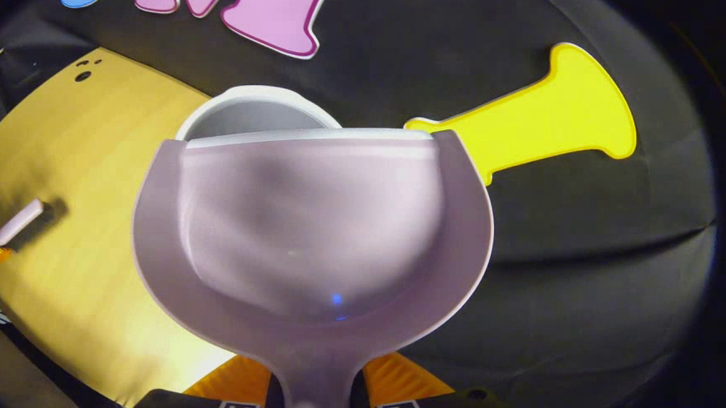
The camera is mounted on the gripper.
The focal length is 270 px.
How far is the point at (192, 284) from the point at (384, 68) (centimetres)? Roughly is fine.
31 centimetres or so.

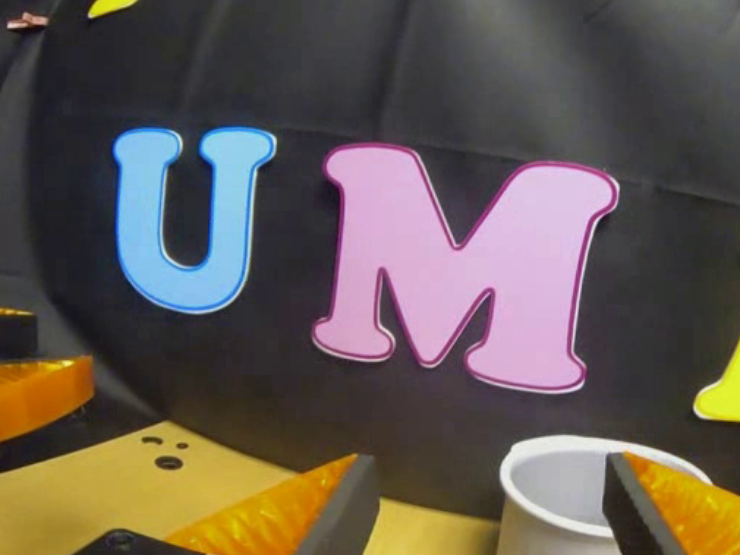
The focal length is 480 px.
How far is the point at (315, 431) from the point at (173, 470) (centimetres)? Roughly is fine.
32 centimetres or so.

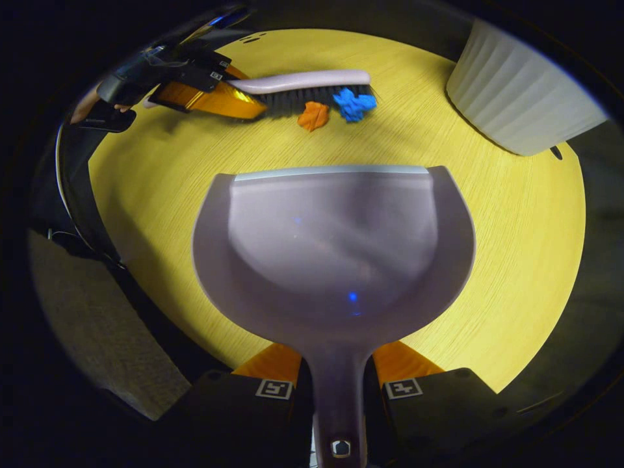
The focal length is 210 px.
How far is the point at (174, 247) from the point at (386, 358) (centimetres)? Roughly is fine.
25 centimetres or so.

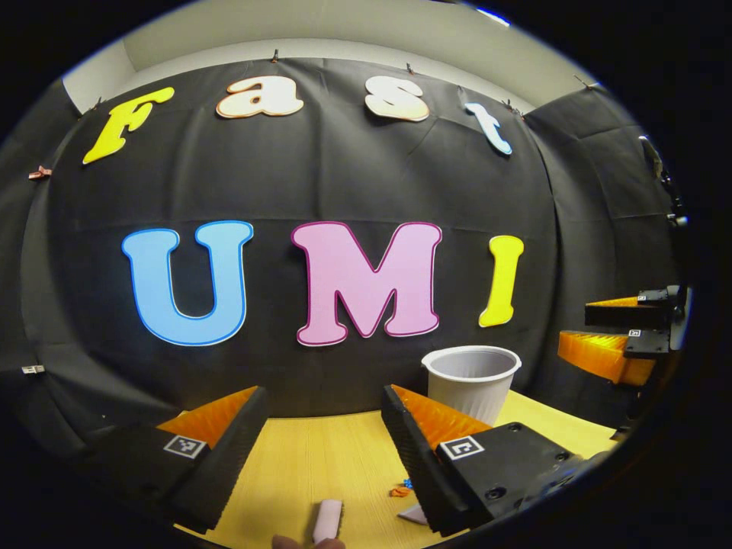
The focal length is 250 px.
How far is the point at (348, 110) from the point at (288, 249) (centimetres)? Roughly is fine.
43 centimetres or so.

